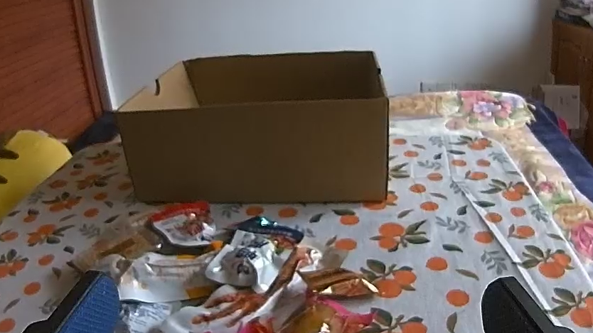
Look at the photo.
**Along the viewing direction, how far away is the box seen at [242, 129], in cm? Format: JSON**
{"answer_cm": 46.1}

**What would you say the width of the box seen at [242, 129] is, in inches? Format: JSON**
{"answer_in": 11.8}

